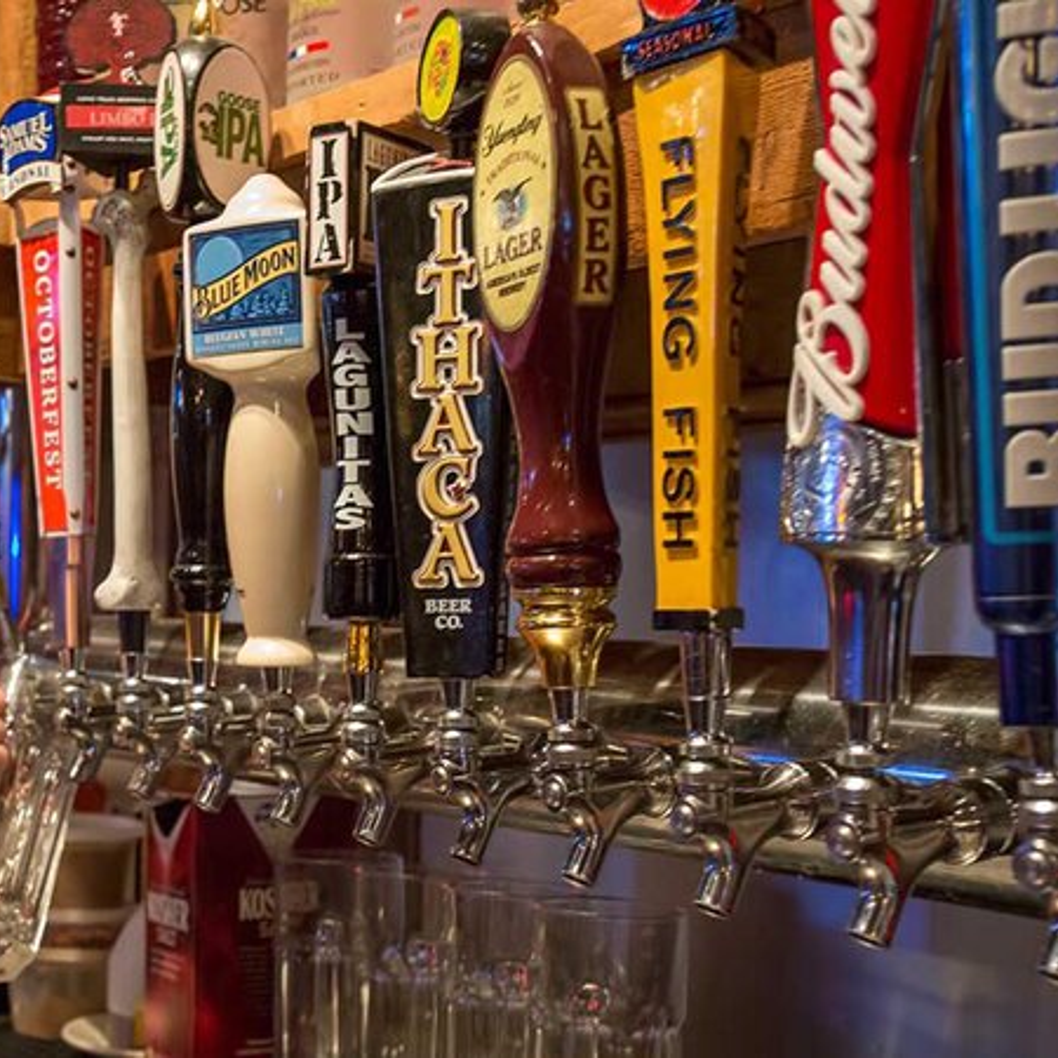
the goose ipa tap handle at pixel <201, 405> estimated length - 1.2 ft
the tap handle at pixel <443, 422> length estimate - 0.8 ft
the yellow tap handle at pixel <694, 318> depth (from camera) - 3.7 ft
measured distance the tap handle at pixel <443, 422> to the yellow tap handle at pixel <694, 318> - 0.5 ft
